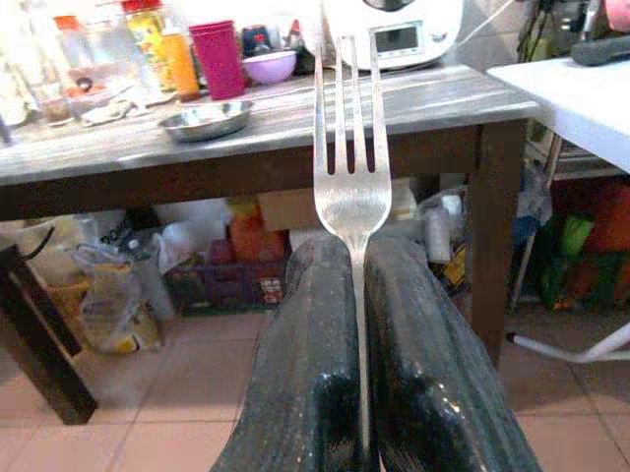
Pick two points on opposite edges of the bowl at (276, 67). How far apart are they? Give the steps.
Physical span ≈ 11.8 cm
Endpoints: (248, 73), (296, 63)
Span in pixels = sqrt((296 - 248)^2 + (73 - 63)^2) = 49 px
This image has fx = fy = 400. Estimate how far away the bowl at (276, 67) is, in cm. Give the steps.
Distance from the camera = focal length * physical span / span in pixels = 400 * 11.8 / 49 = 96.3 cm
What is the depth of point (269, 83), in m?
0.988
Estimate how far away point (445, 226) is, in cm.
104.6
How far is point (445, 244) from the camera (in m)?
1.038
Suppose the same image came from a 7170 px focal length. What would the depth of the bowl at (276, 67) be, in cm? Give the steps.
Distance from the camera = focal length * physical span / span in pixels = 7170 * 11.8 / 49 = 1726.7 cm
